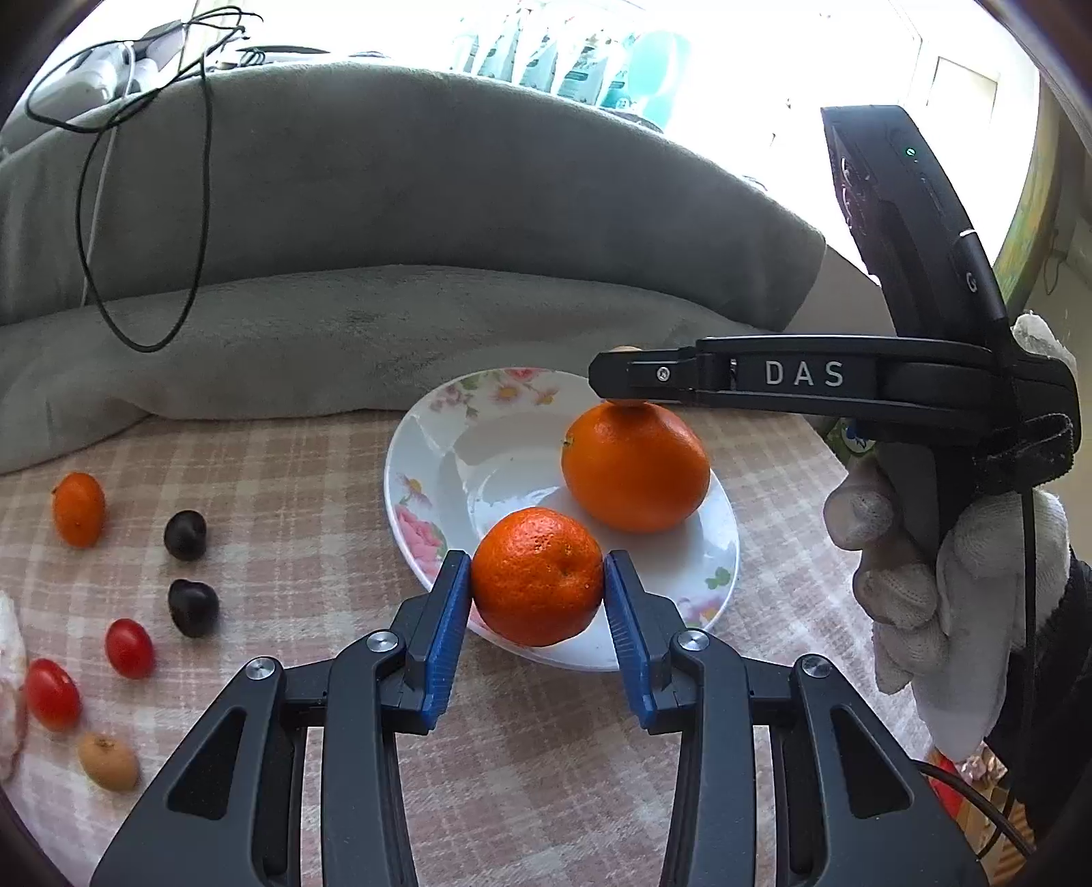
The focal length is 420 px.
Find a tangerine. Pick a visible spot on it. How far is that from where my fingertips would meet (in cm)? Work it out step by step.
Where the fingertips would meet: at (537, 563), depth ~ 13.1 cm
Tangerine: at (535, 575), depth ~ 10.8 cm
Forward = object depth - fingertip depth = 10.8 - 13.1 = -2.3 cm
Right of the fingertips ~ 0.0 cm
Down from the fingertips ~ -0.3 cm
Distance = sqrt(forward**2 + right**2 + down**2) = sqrt((-2.3)**2 + 0.0**2 + (-0.3)**2) = 2.3 cm
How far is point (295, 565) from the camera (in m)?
0.160
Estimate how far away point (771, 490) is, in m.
0.296
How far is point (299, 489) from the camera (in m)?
0.187
